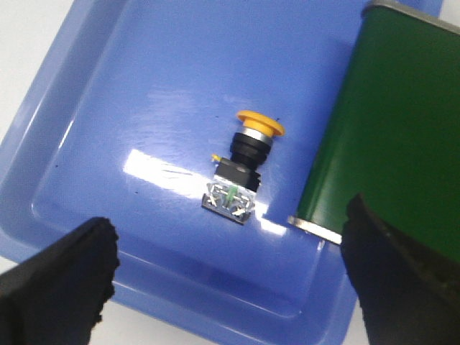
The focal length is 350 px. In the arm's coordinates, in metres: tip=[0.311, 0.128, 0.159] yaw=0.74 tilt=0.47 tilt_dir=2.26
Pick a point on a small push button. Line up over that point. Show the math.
Small push button: pixel (238, 167)
Spot straight below the gripper: (218, 224)
Error right in the image ~ 0.013 m
Error up in the image ~ 0.041 m
Image right, in the arm's axes = (cos(yaw), sin(yaw)) = (cos(0.74), sin(0.74)) = (0.738, 0.674)
Image up, in the arm's axes = (-sin(yaw), cos(yaw)) = (-0.674, 0.738)
Move = error right * image right + error up * image up = 0.013 * (0.738, 0.674) + 0.041 * (-0.674, 0.738) = (-0.018, 0.039) m
New position = tip + move = (0.311, 0.128) + (-0.018, 0.039) = (0.293, 0.167) m
Length of the move = sqrt((-0.018)**2 + 0.039**2) = 0.043 m
Lined up before the move (within 0.02 m)? 0.043 >= 0.02, so no
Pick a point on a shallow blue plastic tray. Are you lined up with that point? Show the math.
Shallow blue plastic tray: pixel (108, 108)
Spot straight below the gripper: (218, 224)
Error right in the image ~ -0.088 m
Error up in the image ~ 0.086 m
Image right, in the arm's axes = (cos(yaw), sin(yaw)) = (cos(0.74), sin(0.74)) = (0.738, 0.674)
Image up, in the arm's axes = (-sin(yaw), cos(yaw)) = (-0.674, 0.738)
Move = error right * image right + error up * image up = -0.088 * (0.738, 0.674) + 0.086 * (-0.674, 0.738) = (-0.123, 0.004) m
New position = tip + move = (0.311, 0.128) + (-0.123, 0.004) = (0.188, 0.132) m
Length of the move = sqrt((-0.123)**2 + 0.004**2) = 0.123 m
Lined up (within 0.02 m)? 0.123 >= 0.02, so no
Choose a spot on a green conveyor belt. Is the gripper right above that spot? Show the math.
Green conveyor belt: pixel (388, 137)
Spot straight below the gripper: (218, 224)
Error right in the image ~ 0.096 m
Error up in the image ~ 0.058 m
Image right, in the arm's axes = (cos(yaw), sin(yaw)) = (cos(0.74), sin(0.74)) = (0.738, 0.674)
Image up, in the arm's axes = (-sin(yaw), cos(yaw)) = (-0.674, 0.738)
Move = error right * image right + error up * image up = 0.096 * (0.738, 0.674) + 0.058 * (-0.674, 0.738) = (0.032, 0.108) m
New position = tip + move = (0.311, 0.128) + (0.032, 0.108) = (0.343, 0.236) m
Length of the move = sqrt(0.032**2 + 0.108**2) = 0.113 m
Lined up (within 0.02 m)? 0.113 >= 0.02, so no
